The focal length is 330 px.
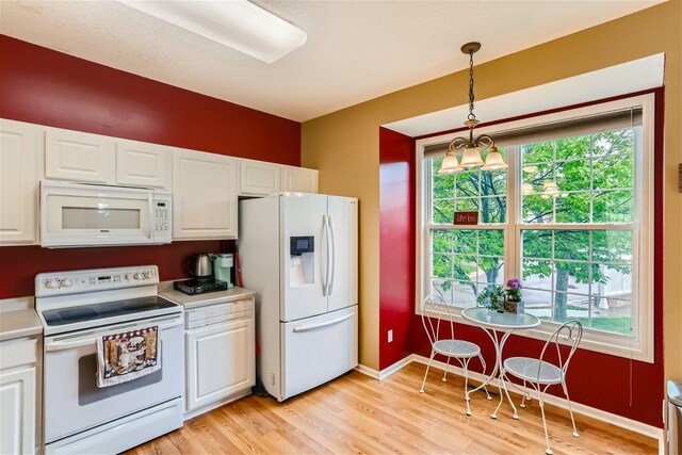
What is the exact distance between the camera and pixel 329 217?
304 centimetres

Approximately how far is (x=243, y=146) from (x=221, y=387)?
2.25 metres

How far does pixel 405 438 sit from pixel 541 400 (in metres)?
0.98

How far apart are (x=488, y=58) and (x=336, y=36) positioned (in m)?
1.15

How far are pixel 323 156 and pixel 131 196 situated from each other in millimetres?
1968

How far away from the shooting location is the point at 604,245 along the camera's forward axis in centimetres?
254

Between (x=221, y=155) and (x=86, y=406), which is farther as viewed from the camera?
(x=221, y=155)

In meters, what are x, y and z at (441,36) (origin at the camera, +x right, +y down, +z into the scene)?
(0.66, -1.25, 2.18)

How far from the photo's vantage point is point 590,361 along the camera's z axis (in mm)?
2549

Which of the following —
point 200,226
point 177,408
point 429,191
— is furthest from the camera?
point 429,191

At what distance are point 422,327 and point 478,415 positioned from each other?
1081mm

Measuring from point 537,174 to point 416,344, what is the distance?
2.08 m

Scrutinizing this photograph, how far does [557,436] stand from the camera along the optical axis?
2.31m

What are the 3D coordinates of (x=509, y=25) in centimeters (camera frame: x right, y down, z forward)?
(104, -125, 205)

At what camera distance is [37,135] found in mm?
2100

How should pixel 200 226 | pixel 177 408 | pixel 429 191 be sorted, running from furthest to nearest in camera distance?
1. pixel 429 191
2. pixel 200 226
3. pixel 177 408

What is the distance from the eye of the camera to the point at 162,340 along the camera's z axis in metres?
2.28

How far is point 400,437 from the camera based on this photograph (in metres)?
2.32

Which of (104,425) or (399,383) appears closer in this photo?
(104,425)

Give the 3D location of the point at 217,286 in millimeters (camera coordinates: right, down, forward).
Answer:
(-1059, 504, 2869)

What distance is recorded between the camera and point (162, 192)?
256 cm

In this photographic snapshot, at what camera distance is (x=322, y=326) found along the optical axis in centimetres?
296

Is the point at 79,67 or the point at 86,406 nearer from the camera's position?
the point at 86,406
